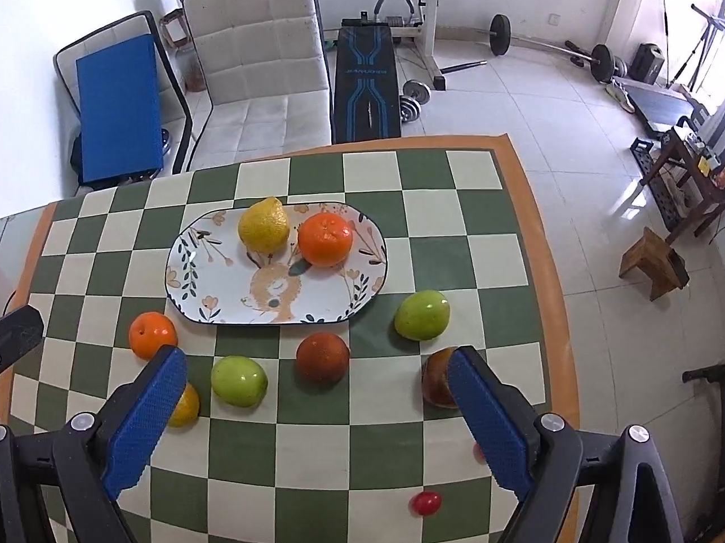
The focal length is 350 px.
which way does the floral plate near (216, 280) move in the image to get to the green apple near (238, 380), up or down? down
In the camera image, is the green apple up or down from the lemon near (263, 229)? down
Is the width of the lemon under 3 in? (yes/no) Yes
